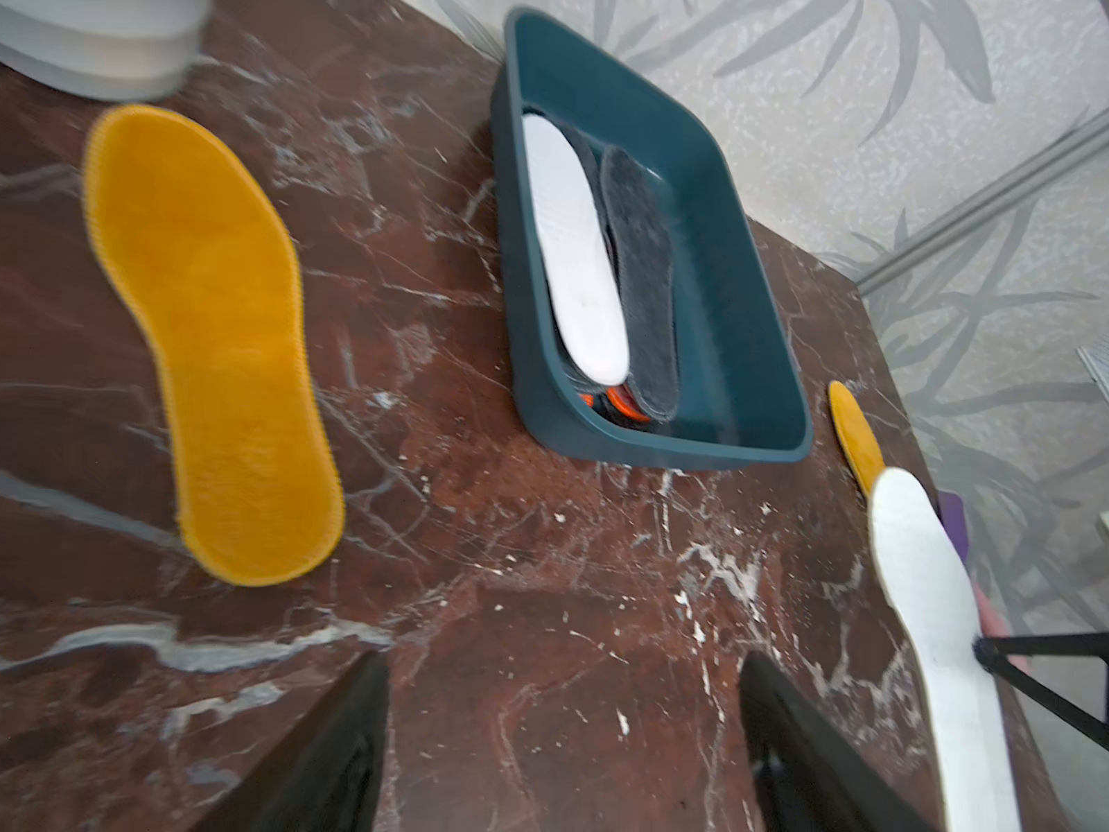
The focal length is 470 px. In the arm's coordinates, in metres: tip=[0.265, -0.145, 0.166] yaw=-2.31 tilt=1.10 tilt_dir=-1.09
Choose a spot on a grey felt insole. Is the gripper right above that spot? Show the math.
Grey felt insole: at (643, 255)
Where the gripper would land: (375, 689)
Error right in the picture ~ 0.141 m
Error up in the picture ~ 0.291 m
Picture right, in the arm's axes = (cos(yaw), sin(yaw)) = (cos(-2.31), sin(-2.31)) = (-0.674, -0.739)
Picture up, in the arm's axes = (-sin(yaw), cos(yaw)) = (0.739, -0.674)
Move = error right * picture right + error up * picture up = 0.141 * (-0.674, -0.739) + 0.291 * (0.739, -0.674) = (0.120, -0.300) m
Target = tip + move = (0.265, -0.145) + (0.120, -0.300) = (0.385, -0.445) m
Distance to move = sqrt(0.120**2 + (-0.300)**2) = 0.323 m
Lined up (within 0.02 m)? 0.323 >= 0.02, so no
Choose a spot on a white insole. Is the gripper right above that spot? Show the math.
White insole: at (583, 290)
Where the gripper would land: (375, 689)
Error right in the picture ~ 0.077 m
Error up in the picture ~ 0.217 m
Picture right, in the arm's axes = (cos(yaw), sin(yaw)) = (cos(-2.31), sin(-2.31)) = (-0.674, -0.739)
Picture up, in the arm's axes = (-sin(yaw), cos(yaw)) = (0.739, -0.674)
Move = error right * picture right + error up * picture up = 0.077 * (-0.674, -0.739) + 0.217 * (0.739, -0.674) = (0.108, -0.203) m
Target = tip + move = (0.265, -0.145) + (0.108, -0.203) = (0.373, -0.348) m
Distance to move = sqrt(0.108**2 + (-0.203)**2) = 0.230 m
Lined up (within 0.02 m)? 0.230 >= 0.02, so no
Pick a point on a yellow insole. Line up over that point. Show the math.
Yellow insole: at (190, 240)
Where the gripper would land: (375, 689)
Error right in the picture ~ -0.126 m
Error up in the picture ~ 0.180 m
Picture right, in the arm's axes = (cos(yaw), sin(yaw)) = (cos(-2.31), sin(-2.31)) = (-0.674, -0.739)
Picture up, in the arm's axes = (-sin(yaw), cos(yaw)) = (0.739, -0.674)
Move = error right * picture right + error up * picture up = -0.126 * (-0.674, -0.739) + 0.180 * (0.739, -0.674) = (0.218, -0.028) m
Target = tip + move = (0.265, -0.145) + (0.218, -0.028) = (0.483, -0.173) m
Distance to move = sqrt(0.218**2 + (-0.028)**2) = 0.220 m
Lined up to begin with (within 0.02 m)? 0.220 >= 0.02, so no
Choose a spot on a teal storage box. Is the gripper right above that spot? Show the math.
Teal storage box: at (740, 423)
Where the gripper would land: (375, 689)
Error right in the picture ~ 0.262 m
Error up in the picture ~ 0.192 m
Picture right, in the arm's axes = (cos(yaw), sin(yaw)) = (cos(-2.31), sin(-2.31)) = (-0.674, -0.739)
Picture up, in the arm's axes = (-sin(yaw), cos(yaw)) = (0.739, -0.674)
Move = error right * picture right + error up * picture up = 0.262 * (-0.674, -0.739) + 0.192 * (0.739, -0.674) = (-0.035, -0.323) m
Target = tip + move = (0.265, -0.145) + (-0.035, -0.323) = (0.230, -0.468) m
Distance to move = sqrt((-0.035)**2 + (-0.323)**2) = 0.325 m
Lined up (within 0.02 m)? 0.325 >= 0.02, so no
